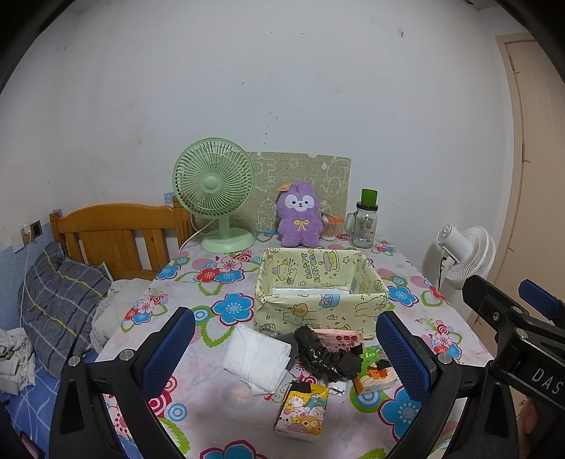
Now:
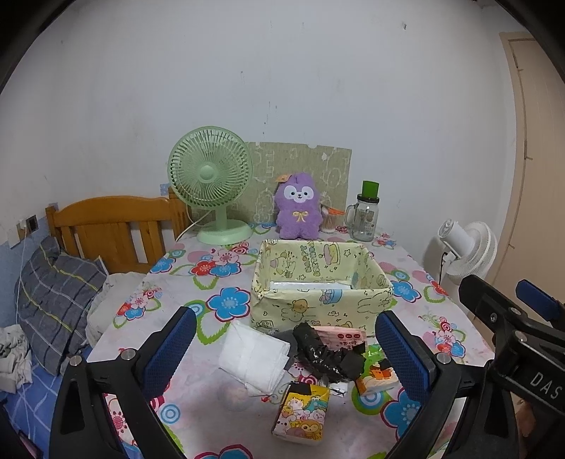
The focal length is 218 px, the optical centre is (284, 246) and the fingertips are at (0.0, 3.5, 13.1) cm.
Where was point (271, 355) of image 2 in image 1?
[273, 356]
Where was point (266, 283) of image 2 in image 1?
[268, 289]
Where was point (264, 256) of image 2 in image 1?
[266, 263]
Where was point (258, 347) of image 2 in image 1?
[261, 349]
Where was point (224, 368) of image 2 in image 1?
[229, 369]
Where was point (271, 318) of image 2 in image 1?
[273, 321]
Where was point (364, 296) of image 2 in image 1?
[361, 300]
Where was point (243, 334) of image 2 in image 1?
[247, 337]
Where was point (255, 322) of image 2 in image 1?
[258, 325]
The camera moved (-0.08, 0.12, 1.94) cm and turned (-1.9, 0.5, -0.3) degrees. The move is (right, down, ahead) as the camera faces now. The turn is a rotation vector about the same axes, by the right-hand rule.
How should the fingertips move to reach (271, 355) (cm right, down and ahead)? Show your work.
Same point in image 1: (273, 356)
Lens distortion: small
With the camera's turn undone = (273, 356) rotated by (1.9, -0.5, 0.3) degrees = (271, 347)
Parallax in y = 347 − 355 = -8 px, too small to triangulate
Estimated depth ≈ 22.5 cm
Right of the camera ≈ -1.5 cm
Down from the camera ≈ 12.4 cm
Offset = (right, down, depth) − fingertips = (-1.5, 12.4, 22.5) − (0.0, 3.5, 13.1) = (-1.5, 8.9, 9.4) cm
Between the fingers? no
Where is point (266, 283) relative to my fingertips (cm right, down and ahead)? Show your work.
Same point in image 1: (268, 289)
Lens distortion: small
With the camera's turn undone = (268, 289) rotated by (1.9, -0.5, 0.3) degrees = (266, 281)
Parallax in y = 281 − 283 = -2 px, too small to triangulate
Estimated depth ≈ 36.7 cm
Right of the camera ≈ -3.2 cm
Down from the camera ≈ 6.3 cm
Offset = (right, down, depth) − fingertips = (-3.2, 6.3, 36.7) − (0.0, 3.5, 13.1) = (-3.2, 2.8, 23.6) cm
Between the fingers? no
